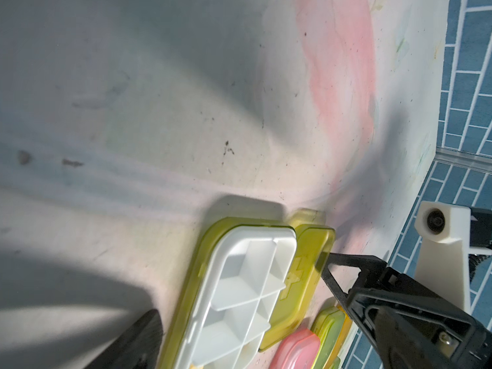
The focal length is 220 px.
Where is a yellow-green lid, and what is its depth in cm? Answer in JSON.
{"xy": [316, 236], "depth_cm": 18.0}
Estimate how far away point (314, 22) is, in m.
0.113
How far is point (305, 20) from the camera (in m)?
0.108
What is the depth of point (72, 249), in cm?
6.8
